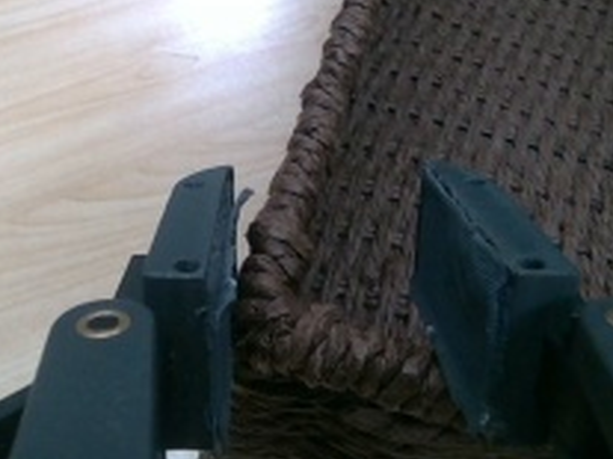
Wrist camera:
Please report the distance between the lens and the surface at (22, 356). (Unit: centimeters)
20.8 cm
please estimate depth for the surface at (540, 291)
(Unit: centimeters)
7.7 cm
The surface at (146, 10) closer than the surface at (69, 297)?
no
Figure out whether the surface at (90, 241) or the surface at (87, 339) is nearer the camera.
the surface at (87, 339)
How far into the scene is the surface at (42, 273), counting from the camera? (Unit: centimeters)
22.6 cm
